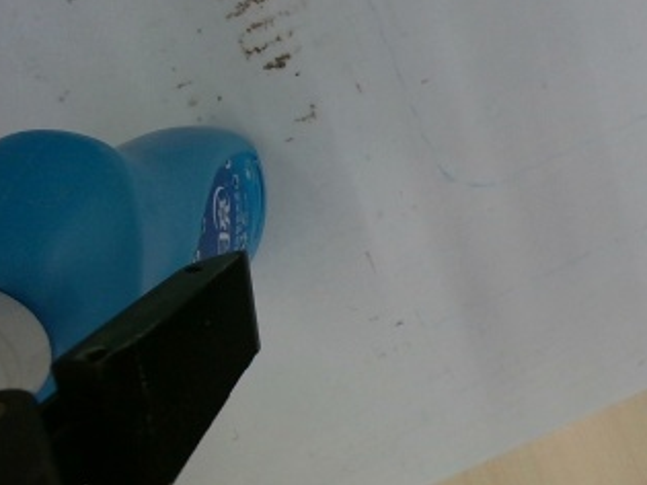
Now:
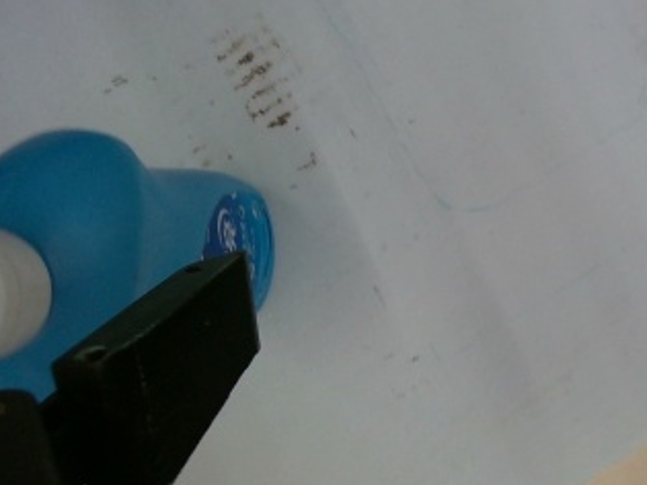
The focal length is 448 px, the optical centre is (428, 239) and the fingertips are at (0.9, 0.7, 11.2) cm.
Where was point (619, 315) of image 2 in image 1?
[600, 301]
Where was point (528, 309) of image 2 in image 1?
[515, 288]
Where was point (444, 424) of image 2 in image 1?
[420, 382]
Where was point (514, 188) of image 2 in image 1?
[522, 167]
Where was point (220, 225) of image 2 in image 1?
[216, 206]
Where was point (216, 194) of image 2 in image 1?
[211, 168]
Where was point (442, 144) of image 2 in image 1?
[454, 111]
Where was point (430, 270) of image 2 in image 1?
[424, 241]
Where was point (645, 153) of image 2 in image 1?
out of view
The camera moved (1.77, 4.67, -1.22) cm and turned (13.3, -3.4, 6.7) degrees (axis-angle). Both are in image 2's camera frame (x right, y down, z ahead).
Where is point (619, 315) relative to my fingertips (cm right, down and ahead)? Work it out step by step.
Match in image 1: (600, 301)
Lens distortion: small
Without the rotation = (600, 301) rotated by (-13.3, 3.4, -6.7) degrees = (655, 391)
Shift in y = 391 - 315 = 76 px
Pixels from centre = 391 - 239 = 152 px
Depth = (focal length * move down - pixels from centre * move ahead) / shift = (448 * 4.67 - 152 * (-1.22)) / 76 = (2092.16 - (-185.44)) / 76 = 2277.6 / 76 = 30.0 cm
Right of the camera = (x - centre x) * depth / focal length = (619 - 428) * 30.0 / 448 = 12.8 cm
Down from the camera = (y - centre y) * depth / focal length = (315 - 239) * 30.0 / 448 = 5.1 cm
Offset = (right, down, depth) - fingertips = (12.8, 5.1, 30.0) - (0.9, 0.7, 11.2) = (11.9, 4.4, 18.8) cm
Between the fingers? no
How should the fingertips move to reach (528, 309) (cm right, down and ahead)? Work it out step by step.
Match in image 1: (515, 288)
Lens distortion: small
Without the rotation = (515, 288) rotated by (-13.3, 3.4, -6.7) degrees = (560, 386)
Shift in y = 386 - 309 = 77 px
Pixels from centre = 386 - 239 = 147 px
Depth = (focal length * move down - pixels from centre * move ahead) / shift = (448 * 4.67 - 147 * (-1.22)) / 77 = (2092.16 - (-179.34)) / 77 = 2271.5 / 77 = 29.5 cm
Right of the camera = (x - centre x) * depth / focal length = (528 - 428) * 29.5 / 448 = 6.6 cm
Down from the camera = (y - centre y) * depth / focal length = (309 - 239) * 29.5 / 448 = 4.6 cm
Offset = (right, down, depth) - fingertips = (6.6, 4.6, 29.5) - (0.9, 0.7, 11.2) = (5.7, 3.9, 18.3) cm
Between the fingers? no
